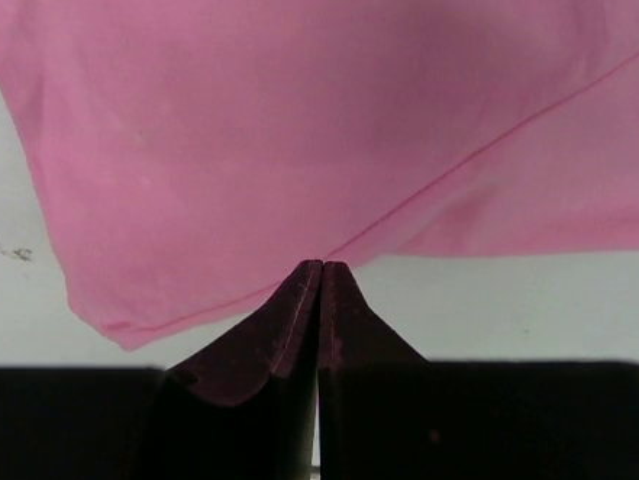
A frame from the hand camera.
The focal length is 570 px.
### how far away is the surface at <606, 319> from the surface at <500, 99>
Around 12.2 cm.

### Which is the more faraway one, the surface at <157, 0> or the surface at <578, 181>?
The surface at <578, 181>.

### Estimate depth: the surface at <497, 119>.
Around 18.3 cm.

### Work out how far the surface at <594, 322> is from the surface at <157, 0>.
Around 21.4 cm.

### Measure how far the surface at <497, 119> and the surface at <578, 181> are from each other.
Around 4.1 cm.

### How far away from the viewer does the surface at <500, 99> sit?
Around 17.8 cm.

